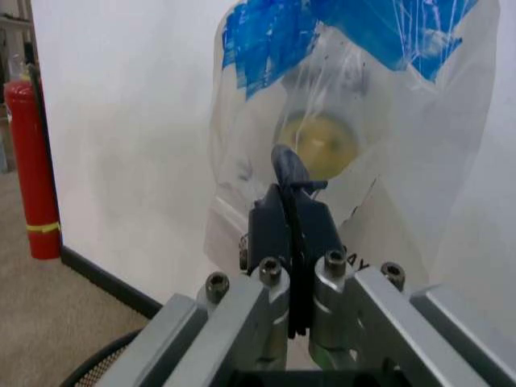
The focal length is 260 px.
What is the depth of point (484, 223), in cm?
34.6
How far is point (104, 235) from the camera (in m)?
0.726
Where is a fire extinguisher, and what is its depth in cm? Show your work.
Position in the image: (32, 161)
Endpoints: (18, 172), (50, 167)
Size in pixels = sqrt((50 - 18)^2 + (172 - 167)^2) = 32 px
Real size: about 9.5 cm
Depth = focal length * real size / size in pixels = 260 * 9.5 / 32 = 77.2 cm
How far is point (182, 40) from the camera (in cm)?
50.0
